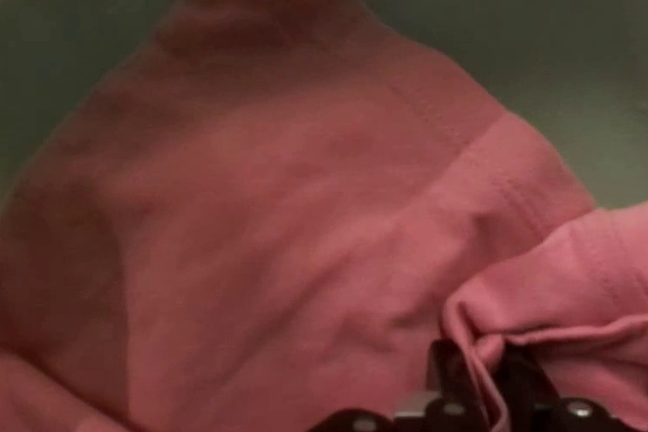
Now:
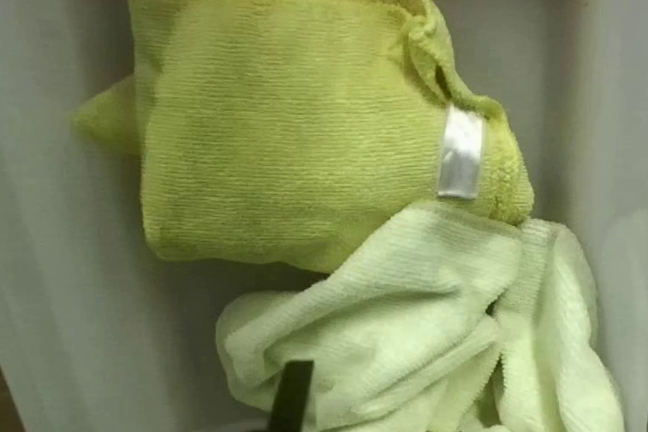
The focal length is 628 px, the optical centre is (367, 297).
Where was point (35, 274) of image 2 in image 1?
out of view
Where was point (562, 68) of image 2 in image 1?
out of view
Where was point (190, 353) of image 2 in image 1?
out of view
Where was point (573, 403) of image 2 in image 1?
out of view
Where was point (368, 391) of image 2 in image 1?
out of view
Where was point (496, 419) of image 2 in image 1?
out of view
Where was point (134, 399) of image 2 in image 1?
out of view
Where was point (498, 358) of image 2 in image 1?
out of view
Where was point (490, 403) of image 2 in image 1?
out of view
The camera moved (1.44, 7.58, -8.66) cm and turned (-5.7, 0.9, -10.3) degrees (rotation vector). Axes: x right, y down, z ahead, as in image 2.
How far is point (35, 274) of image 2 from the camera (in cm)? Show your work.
Match in image 1: out of view, so can't triangulate
Depth ≈ 25.8 cm
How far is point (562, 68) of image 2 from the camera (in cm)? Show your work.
Match in image 1: out of view, so can't triangulate
Depth ≈ 27.3 cm
